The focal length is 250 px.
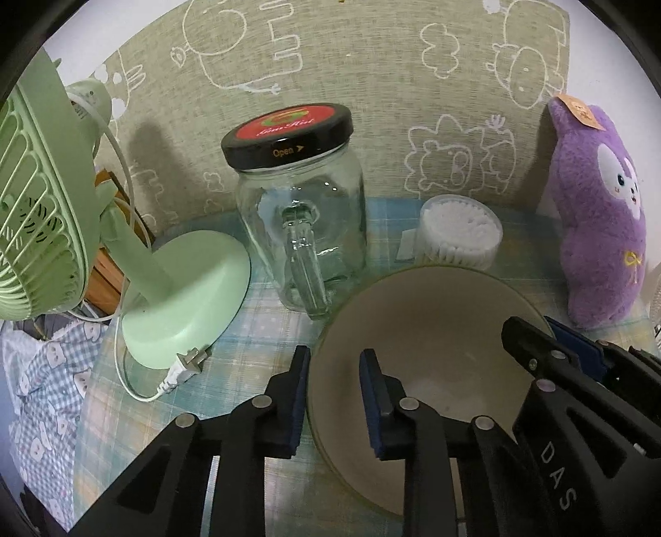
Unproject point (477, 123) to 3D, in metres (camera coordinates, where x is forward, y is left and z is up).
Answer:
(0.174, -0.137, 0.156)

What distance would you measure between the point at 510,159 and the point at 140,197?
0.47 m

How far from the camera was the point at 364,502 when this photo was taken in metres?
0.07

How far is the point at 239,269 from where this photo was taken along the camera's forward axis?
0.23 metres

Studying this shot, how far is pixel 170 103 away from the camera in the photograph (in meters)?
0.17

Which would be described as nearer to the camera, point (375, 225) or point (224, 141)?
point (224, 141)

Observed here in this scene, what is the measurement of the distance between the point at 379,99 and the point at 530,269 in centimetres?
21.4

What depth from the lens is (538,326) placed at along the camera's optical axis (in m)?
0.10

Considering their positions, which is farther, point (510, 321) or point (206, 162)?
point (206, 162)

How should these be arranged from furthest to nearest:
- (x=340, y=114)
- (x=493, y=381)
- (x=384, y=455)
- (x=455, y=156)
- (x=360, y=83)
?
1. (x=455, y=156)
2. (x=360, y=83)
3. (x=493, y=381)
4. (x=340, y=114)
5. (x=384, y=455)

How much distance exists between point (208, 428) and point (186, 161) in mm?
289

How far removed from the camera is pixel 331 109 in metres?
0.11

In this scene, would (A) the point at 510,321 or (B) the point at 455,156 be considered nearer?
(A) the point at 510,321

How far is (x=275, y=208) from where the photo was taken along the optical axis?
0.12m

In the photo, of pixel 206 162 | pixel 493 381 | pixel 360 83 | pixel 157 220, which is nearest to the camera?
pixel 493 381

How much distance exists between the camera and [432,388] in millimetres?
143

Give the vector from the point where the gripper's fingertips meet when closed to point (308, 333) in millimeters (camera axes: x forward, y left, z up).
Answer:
(63, 19, 0)

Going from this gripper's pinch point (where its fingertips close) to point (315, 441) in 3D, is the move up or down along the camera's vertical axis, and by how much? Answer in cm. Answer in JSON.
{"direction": "down", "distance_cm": 2.5}

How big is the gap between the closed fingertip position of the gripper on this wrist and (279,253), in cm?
6.1

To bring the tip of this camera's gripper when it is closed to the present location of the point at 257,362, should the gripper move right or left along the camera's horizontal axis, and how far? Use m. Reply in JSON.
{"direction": "left", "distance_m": 0.058}

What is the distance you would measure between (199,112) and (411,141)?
0.22m

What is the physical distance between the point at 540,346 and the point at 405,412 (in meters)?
0.07

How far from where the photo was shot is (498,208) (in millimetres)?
242

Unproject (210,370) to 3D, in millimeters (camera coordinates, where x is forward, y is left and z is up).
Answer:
(183, 100, -68)

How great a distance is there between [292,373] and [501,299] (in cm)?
11.6

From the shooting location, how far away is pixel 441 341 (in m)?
0.14

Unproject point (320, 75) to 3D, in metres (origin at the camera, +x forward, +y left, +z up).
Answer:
(0.162, 0.011, 0.184)
